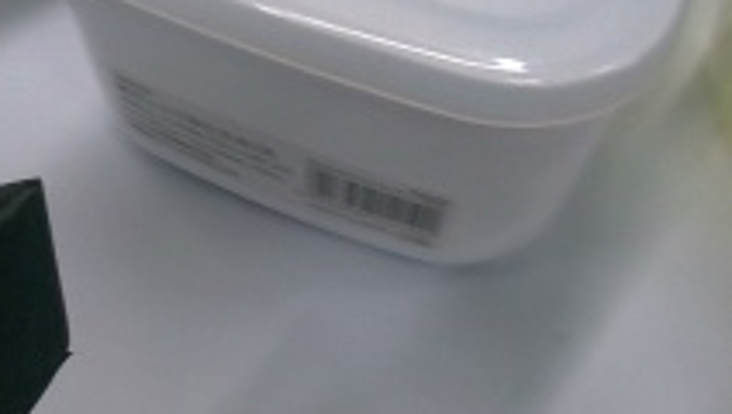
<question>Say the depth of the spot at 56,101. No need to be exact. Don't use digits.</question>
<answer>eighteen centimetres</answer>
<question>Say the depth of the spot at 184,232. No need to be exact. Don't use digits.</question>
<answer>sixteen centimetres</answer>
<question>Say the depth of the spot at 533,298. No need to be exact. Don't use digits.</question>
<answer>sixteen centimetres</answer>
<question>Say the depth of the spot at 675,222. No need to be exact. Don't use digits.</question>
<answer>seventeen centimetres</answer>
<question>Say the depth of the spot at 340,77. No need to be exact. Don't use digits.</question>
<answer>eleven centimetres</answer>
